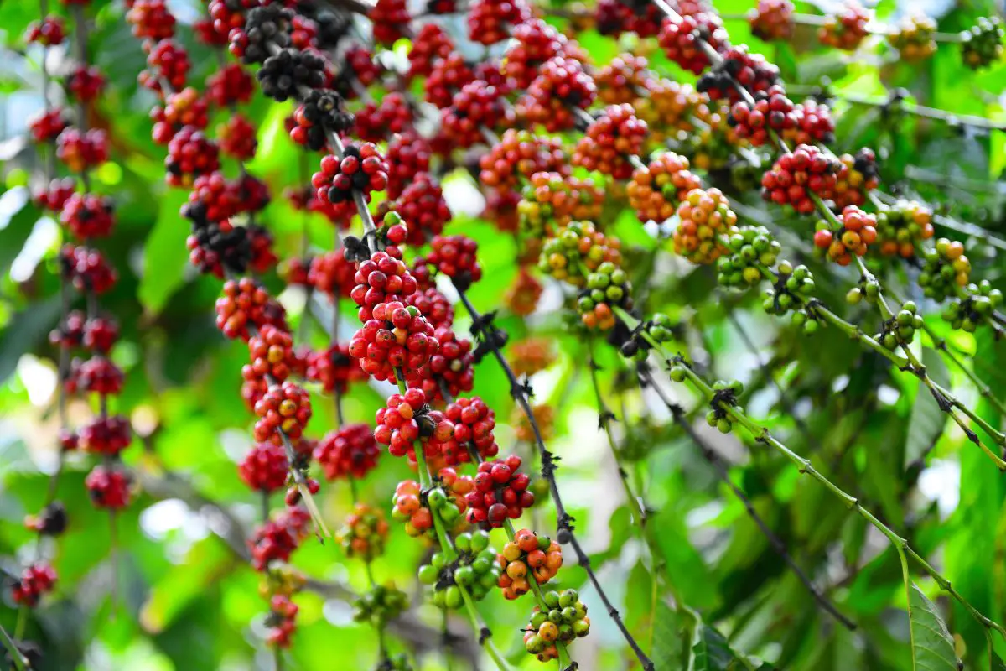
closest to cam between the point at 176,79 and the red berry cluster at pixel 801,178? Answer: red berry cluster at pixel 801,178
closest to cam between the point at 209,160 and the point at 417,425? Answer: point at 417,425
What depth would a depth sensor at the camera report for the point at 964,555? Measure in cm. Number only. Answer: 107.7
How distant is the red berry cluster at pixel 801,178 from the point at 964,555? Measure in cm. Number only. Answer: 36.9
